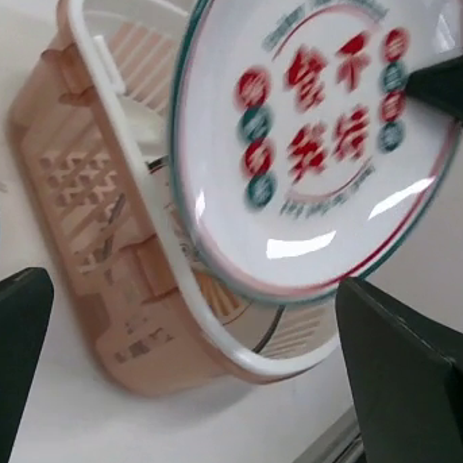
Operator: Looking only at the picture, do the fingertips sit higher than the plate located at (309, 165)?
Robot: no
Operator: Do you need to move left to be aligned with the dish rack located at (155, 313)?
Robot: yes
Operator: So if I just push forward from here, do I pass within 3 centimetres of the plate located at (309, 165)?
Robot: no
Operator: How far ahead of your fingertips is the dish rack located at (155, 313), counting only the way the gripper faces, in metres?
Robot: 0.13 metres
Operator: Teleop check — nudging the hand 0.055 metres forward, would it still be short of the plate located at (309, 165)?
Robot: yes
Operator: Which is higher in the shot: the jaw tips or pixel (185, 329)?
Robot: the jaw tips
